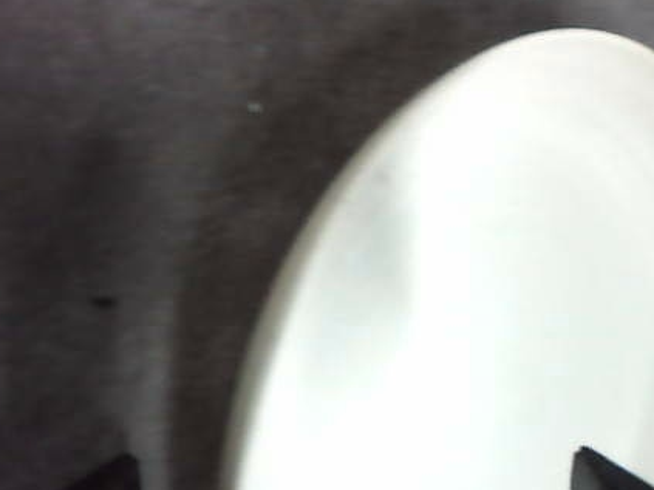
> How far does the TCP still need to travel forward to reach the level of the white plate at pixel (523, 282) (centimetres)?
8.2 centimetres
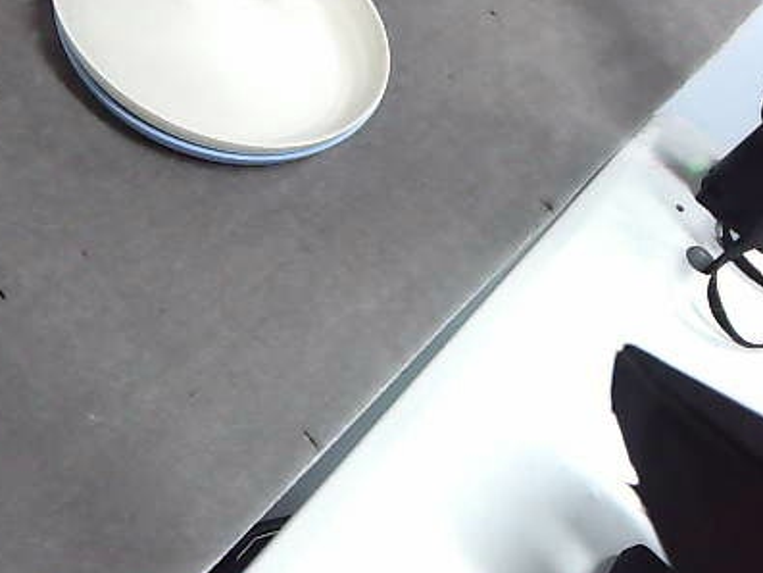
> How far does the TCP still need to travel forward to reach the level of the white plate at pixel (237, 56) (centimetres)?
40.6 centimetres
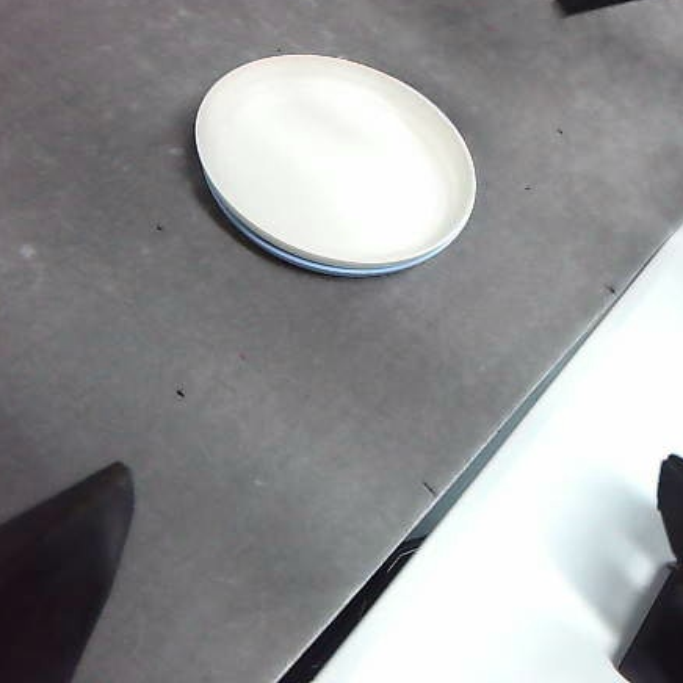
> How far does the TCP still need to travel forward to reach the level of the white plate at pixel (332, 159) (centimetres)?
43.4 centimetres
